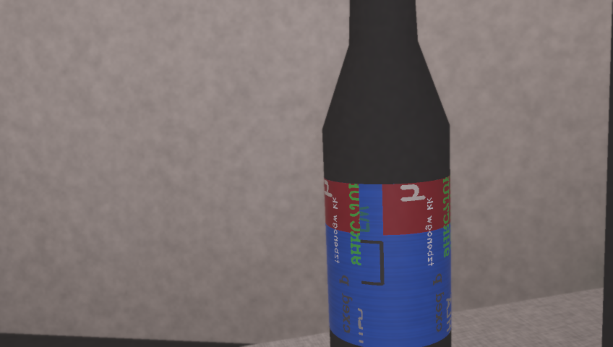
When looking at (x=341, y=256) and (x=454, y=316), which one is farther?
(x=454, y=316)

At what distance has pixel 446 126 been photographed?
25.5 cm

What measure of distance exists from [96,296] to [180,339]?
0.480 meters

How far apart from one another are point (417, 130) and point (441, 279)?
70mm

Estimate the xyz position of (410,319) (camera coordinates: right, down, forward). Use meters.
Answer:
(0.046, 0.065, 0.254)

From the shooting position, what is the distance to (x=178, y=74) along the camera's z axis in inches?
103.08

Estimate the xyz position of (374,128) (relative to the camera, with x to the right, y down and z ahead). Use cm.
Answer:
(2.9, -1.9, 24.3)

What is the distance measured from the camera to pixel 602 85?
7.526 feet

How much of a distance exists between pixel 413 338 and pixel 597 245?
243.9 centimetres

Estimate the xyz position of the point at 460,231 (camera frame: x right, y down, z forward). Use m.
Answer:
(0.672, 0.253, 2.480)

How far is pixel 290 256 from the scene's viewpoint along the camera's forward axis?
8.666 ft

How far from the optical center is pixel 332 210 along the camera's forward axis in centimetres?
26.4

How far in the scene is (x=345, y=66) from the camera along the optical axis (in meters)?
0.260

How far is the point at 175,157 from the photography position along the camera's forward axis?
8.786ft

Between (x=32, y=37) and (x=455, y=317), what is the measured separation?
2690 mm

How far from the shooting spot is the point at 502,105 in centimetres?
237.6

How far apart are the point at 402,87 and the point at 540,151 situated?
232.3 centimetres

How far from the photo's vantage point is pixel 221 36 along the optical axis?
2.556 m

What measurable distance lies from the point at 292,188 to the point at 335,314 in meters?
2.324
